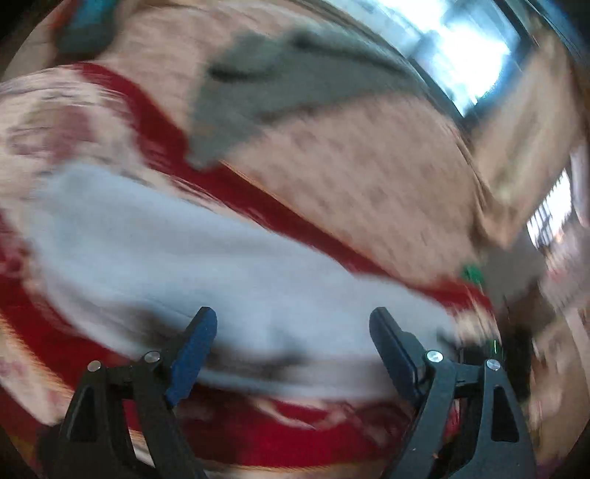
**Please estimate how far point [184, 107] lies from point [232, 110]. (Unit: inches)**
Approx. 4.6 in.

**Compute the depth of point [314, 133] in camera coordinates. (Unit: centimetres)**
Approx. 51.3 cm.

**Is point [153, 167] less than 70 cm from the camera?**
Yes.

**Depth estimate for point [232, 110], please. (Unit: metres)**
Approx. 0.413 m.

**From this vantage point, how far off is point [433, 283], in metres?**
Approx. 0.691 m.

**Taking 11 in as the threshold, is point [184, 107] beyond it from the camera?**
Yes.

